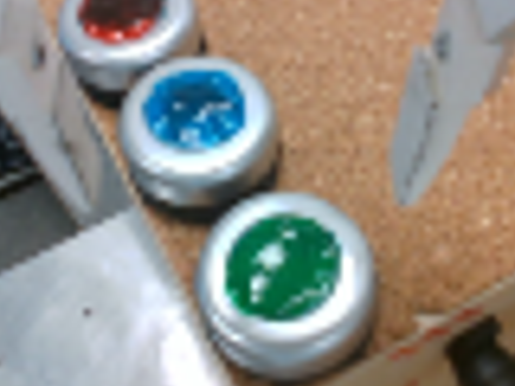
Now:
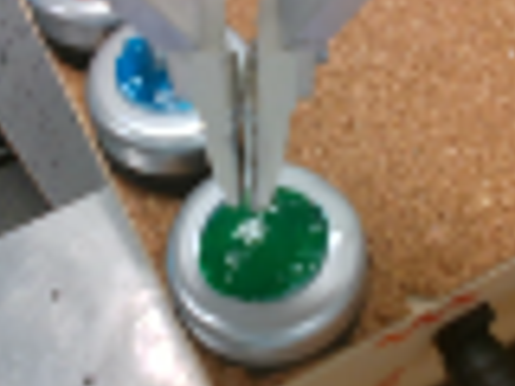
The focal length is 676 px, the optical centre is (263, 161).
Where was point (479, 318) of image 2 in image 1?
[486, 331]
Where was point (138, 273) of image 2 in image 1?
[165, 292]
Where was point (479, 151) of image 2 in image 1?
[479, 174]
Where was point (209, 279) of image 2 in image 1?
[235, 300]
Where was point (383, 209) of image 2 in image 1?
[390, 231]
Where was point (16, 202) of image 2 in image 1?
[43, 222]
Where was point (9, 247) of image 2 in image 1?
[42, 268]
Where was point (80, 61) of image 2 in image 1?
[112, 100]
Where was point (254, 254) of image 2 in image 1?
[275, 277]
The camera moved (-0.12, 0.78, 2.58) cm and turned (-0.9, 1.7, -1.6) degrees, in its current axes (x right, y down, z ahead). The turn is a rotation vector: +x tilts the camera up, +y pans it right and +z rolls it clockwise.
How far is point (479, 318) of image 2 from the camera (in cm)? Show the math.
In image 1: (486, 331)
Lens distortion: small
Corrected for the turn = (486, 331) rotated by (0.9, -1.7, 1.6) degrees = (459, 324)
Shift in x = 459 - 479 = -20 px
Pixels from centre = 459 - 263 = 196 px
Depth = (focal length * move right - pixels from centre * move ahead) / shift = (676 * (-0.12) - 196 * 2.58) / (-20) = (-81.12 - 505.68) / (-20) = -586.8 / (-20) = 29.3 cm
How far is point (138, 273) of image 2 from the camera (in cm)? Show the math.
In image 1: (165, 292)
Lens distortion: small
Corrected for the turn = (165, 292) rotated by (0.9, -1.7, 1.6) degrees = (141, 279)
Shift in y = 279 - 273 = 6 px, too small to triangulate
Estimated depth: about 72.0 cm
